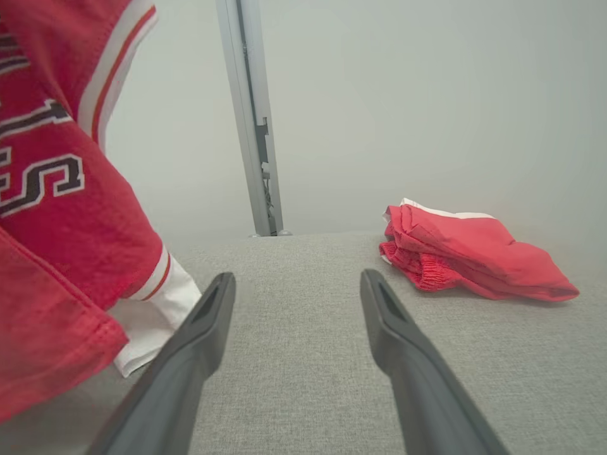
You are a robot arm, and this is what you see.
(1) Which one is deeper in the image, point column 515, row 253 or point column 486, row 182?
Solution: point column 486, row 182
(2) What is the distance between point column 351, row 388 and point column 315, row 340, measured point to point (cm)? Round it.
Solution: 5
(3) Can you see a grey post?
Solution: Yes.
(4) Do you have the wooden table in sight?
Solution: No.
